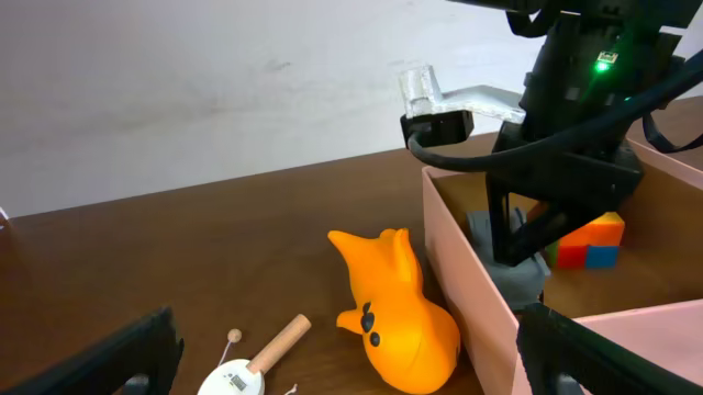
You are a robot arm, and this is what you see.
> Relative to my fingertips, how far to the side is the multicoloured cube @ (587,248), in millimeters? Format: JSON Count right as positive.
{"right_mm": 212}
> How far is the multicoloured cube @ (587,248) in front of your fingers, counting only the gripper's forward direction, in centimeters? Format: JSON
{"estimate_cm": 19.6}
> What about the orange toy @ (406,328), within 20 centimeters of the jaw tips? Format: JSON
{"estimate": true}
